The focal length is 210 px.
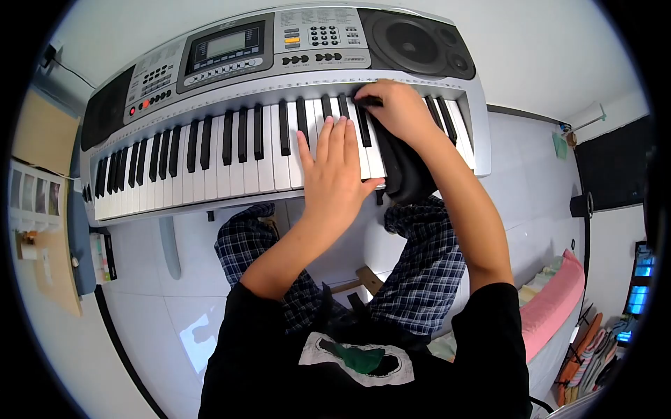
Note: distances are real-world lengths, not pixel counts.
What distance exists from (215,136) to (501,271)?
0.47 m

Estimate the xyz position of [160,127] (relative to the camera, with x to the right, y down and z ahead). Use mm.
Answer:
(-326, -140, 283)

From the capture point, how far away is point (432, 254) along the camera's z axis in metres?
0.46

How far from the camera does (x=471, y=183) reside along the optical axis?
9.39 inches

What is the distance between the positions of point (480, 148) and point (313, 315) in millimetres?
508

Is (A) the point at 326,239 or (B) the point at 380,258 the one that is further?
(B) the point at 380,258

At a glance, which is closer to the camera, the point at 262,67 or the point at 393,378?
the point at 393,378

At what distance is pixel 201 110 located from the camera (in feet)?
0.95

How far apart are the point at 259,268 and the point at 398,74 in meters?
0.38

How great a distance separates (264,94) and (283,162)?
0.423 feet

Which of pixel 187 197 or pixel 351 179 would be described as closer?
pixel 351 179

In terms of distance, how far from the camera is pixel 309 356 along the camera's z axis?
0.751 ft

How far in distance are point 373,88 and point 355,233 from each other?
2.414 feet

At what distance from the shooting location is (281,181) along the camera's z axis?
0.976ft

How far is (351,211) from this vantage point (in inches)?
10.53

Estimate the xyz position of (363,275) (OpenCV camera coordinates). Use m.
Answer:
(0.117, 0.301, 0.840)

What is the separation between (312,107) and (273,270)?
0.26 meters

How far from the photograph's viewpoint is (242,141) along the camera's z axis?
29.4cm

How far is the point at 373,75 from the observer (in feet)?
0.94

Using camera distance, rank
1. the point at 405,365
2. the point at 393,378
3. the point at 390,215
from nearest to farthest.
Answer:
the point at 393,378 < the point at 405,365 < the point at 390,215

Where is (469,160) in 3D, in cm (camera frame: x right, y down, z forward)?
(24.6, -7.6, 33.0)

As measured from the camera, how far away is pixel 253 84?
27.3 centimetres

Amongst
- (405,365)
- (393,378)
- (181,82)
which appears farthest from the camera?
(181,82)
